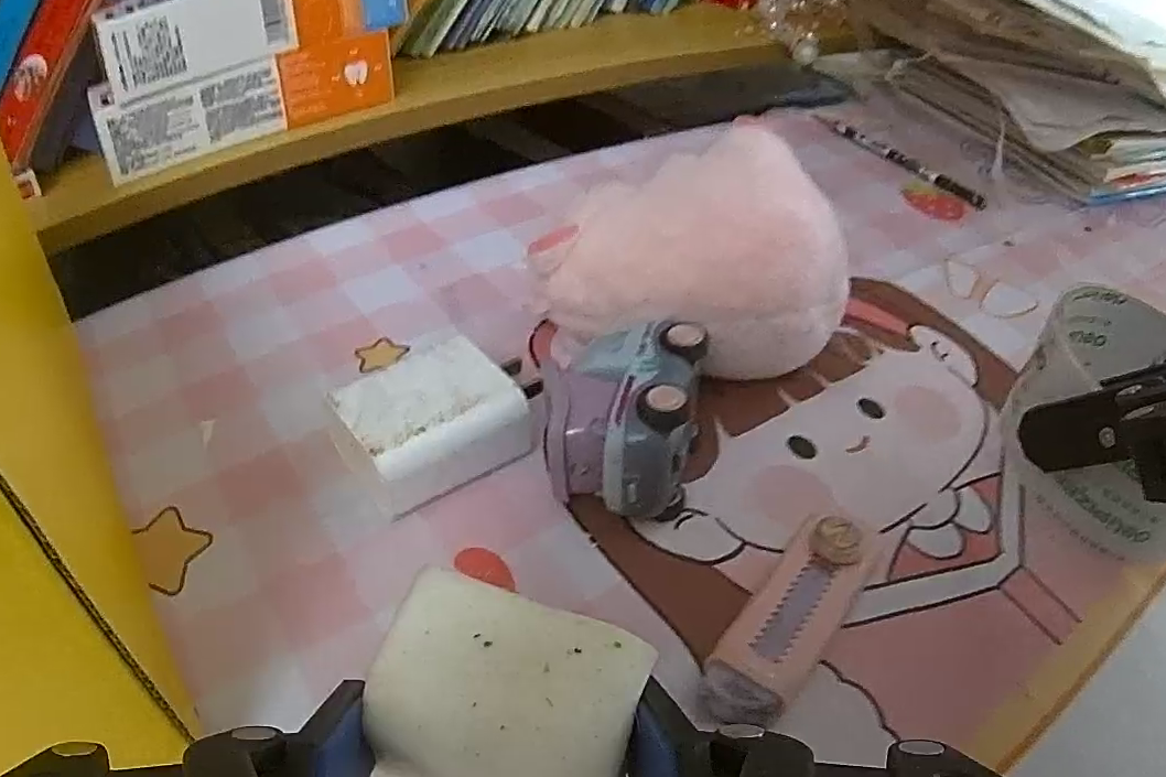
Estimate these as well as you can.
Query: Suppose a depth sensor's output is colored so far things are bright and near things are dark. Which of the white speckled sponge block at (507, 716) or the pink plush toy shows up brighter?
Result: the pink plush toy
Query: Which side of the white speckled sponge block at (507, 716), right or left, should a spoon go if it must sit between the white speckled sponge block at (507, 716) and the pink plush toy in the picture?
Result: right
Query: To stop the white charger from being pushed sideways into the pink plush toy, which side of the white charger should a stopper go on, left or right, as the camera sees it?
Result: right
